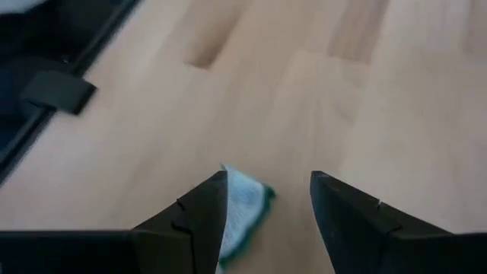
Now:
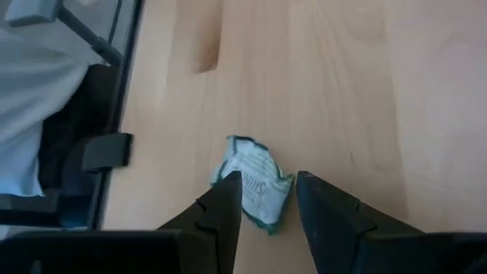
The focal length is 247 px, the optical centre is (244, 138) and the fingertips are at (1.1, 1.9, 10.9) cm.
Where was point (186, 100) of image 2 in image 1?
[167, 83]
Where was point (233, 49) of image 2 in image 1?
[231, 61]
